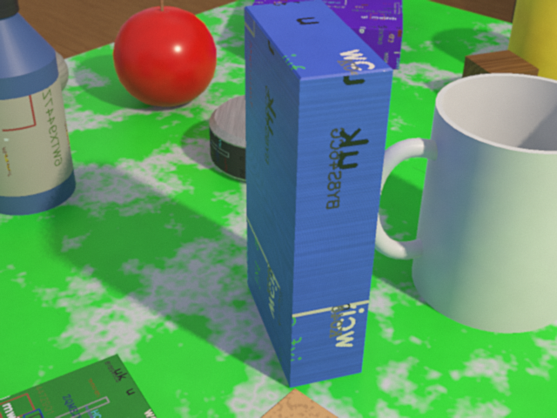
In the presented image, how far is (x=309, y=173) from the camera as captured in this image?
314 mm

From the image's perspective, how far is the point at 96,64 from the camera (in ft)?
2.331

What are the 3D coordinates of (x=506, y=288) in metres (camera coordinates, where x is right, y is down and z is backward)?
(0.119, 0.042, -0.401)

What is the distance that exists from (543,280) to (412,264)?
88 mm

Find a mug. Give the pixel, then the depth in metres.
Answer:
(486, 204), 0.379 metres

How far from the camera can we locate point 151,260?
1.530 feet

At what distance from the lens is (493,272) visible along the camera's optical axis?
397 millimetres

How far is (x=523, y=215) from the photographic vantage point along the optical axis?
37.5 cm

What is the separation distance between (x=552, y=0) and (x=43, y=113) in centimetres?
40.6

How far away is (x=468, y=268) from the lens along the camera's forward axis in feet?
1.323

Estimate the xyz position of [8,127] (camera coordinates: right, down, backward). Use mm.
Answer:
(-165, -50, -469)

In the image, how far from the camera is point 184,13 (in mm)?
610

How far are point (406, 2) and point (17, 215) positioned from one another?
0.535 m

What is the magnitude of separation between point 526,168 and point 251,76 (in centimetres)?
13.6

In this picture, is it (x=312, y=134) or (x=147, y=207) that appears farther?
(x=147, y=207)

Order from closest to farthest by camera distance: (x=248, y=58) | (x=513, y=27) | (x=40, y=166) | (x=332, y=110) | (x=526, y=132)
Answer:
(x=332, y=110)
(x=248, y=58)
(x=526, y=132)
(x=40, y=166)
(x=513, y=27)

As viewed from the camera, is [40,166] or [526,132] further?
[40,166]

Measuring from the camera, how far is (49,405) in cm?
34.5
